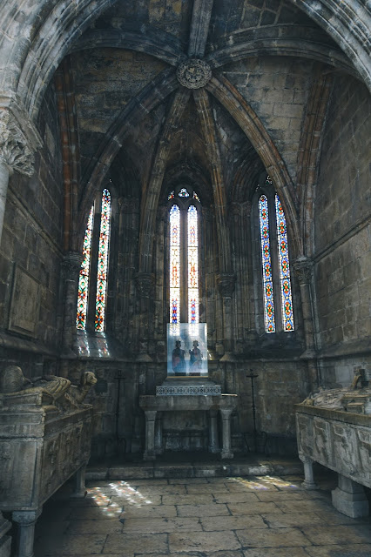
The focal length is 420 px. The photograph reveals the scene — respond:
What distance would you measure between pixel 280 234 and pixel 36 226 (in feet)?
22.7

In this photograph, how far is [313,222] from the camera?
10312 millimetres

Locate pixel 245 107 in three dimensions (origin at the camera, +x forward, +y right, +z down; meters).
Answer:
(10.09, 1.43, -4.11)

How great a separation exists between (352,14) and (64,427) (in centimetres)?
716

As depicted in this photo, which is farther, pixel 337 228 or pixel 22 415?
pixel 337 228

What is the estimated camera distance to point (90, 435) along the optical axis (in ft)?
22.6

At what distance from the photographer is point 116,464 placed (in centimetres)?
848

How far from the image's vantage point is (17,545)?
4137 millimetres

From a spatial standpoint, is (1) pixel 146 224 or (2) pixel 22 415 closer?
(2) pixel 22 415

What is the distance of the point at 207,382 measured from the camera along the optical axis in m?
9.72

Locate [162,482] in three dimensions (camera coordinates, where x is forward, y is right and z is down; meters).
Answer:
(7.50, -0.41, 3.65)

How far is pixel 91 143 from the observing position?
9953 mm

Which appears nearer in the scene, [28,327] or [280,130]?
[28,327]

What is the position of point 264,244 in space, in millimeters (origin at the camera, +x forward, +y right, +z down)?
(12055, 2263, -963)

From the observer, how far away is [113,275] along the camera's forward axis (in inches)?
454

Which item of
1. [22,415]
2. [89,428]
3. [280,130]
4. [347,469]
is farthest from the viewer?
[280,130]

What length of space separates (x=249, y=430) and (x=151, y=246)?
5.42m

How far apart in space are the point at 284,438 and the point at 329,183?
242 inches

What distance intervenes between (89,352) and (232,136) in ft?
22.3

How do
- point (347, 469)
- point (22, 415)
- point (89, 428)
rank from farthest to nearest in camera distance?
point (89, 428)
point (347, 469)
point (22, 415)

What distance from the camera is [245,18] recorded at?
28.6 feet

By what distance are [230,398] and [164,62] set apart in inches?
299

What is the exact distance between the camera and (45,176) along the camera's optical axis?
26.5 feet
